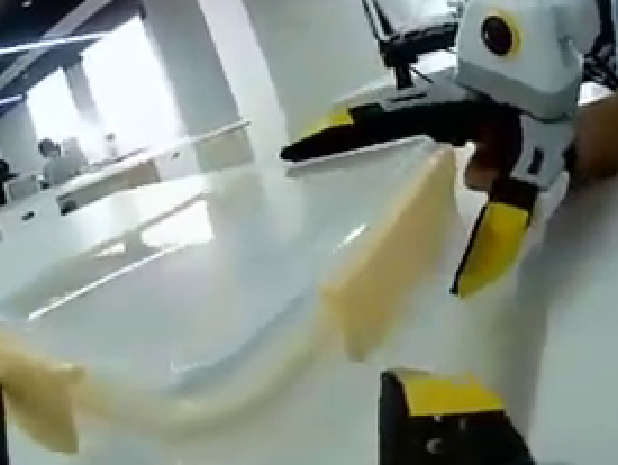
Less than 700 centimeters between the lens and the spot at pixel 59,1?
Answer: Yes.
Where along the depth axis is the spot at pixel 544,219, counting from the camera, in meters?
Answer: Approximately 0.277 meters.
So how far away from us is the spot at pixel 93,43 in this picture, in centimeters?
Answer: Approximately 491.1 centimeters.
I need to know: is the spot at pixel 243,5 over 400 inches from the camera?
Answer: No.
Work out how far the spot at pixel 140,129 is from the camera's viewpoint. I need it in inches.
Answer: Approximately 201.9 inches.
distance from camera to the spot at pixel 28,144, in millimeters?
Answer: Approximately 5163 millimeters.
